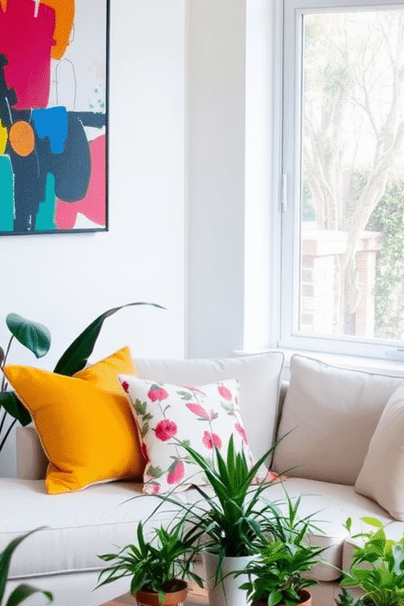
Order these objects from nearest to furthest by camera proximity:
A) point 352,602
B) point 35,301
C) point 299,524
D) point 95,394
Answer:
point 352,602 < point 299,524 < point 95,394 < point 35,301

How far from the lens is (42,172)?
4.76 m

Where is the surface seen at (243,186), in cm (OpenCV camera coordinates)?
(17, -46, 523)

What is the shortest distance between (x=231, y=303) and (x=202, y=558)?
1.96 m

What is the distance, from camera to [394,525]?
3709 millimetres

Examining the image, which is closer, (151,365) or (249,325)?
(151,365)

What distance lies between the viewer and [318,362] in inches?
173

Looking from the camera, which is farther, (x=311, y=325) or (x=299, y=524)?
(x=311, y=325)

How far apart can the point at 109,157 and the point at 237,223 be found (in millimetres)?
588

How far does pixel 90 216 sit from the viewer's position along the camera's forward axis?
16.3ft

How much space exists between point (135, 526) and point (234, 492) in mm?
789

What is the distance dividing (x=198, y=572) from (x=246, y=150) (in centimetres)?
197

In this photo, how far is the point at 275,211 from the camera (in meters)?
5.39

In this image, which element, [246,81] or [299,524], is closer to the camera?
[299,524]

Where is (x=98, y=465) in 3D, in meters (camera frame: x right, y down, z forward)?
(-0.31, 0.50, 3.97)

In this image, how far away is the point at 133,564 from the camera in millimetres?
3017

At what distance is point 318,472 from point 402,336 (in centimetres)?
100

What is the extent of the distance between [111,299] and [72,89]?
0.82m

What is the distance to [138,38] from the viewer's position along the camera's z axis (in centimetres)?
513

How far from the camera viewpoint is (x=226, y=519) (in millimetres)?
3015

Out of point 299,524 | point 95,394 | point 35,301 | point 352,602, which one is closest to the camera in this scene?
point 352,602

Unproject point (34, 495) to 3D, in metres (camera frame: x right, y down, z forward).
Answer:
(-0.50, 0.58, 3.89)

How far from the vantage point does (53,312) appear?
490 cm
